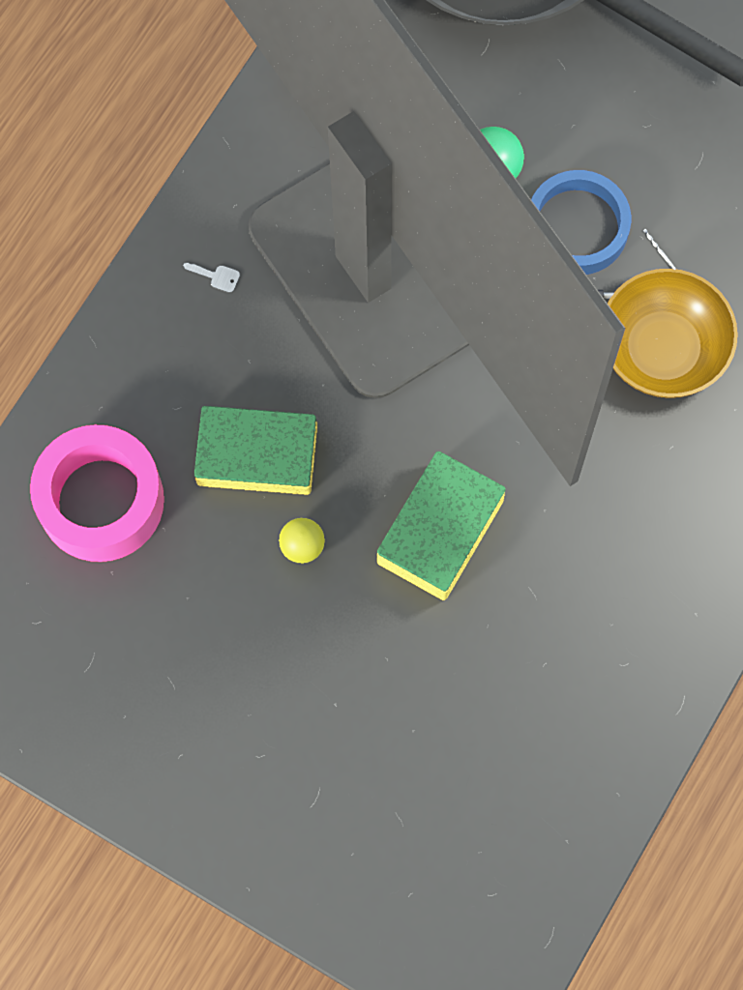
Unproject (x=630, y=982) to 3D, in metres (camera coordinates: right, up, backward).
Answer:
(0.326, -0.616, -2.666)

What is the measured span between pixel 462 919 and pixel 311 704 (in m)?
0.226

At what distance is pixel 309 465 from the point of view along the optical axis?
1869 mm

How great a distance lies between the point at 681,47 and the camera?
1951 mm

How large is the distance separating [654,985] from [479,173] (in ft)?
4.862

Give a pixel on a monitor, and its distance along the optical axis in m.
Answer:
[438,220], 1.653 m

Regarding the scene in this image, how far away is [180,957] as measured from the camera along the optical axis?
267.9 cm

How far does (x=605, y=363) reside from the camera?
1.467 meters

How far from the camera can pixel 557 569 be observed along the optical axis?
6.143 feet

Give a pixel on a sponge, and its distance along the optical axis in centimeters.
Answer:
(255, 450), 187.3 centimeters

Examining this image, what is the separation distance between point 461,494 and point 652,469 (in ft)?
0.591

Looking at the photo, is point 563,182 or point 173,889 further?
point 173,889

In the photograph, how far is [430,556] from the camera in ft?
6.026

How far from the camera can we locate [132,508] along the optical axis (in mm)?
1841

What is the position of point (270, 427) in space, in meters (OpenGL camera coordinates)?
(-0.090, 0.060, -1.879)

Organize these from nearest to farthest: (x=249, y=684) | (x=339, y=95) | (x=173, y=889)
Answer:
(x=339, y=95), (x=249, y=684), (x=173, y=889)

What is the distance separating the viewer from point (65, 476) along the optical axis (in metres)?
1.889

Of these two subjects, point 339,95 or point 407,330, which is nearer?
point 339,95

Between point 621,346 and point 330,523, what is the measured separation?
311 millimetres
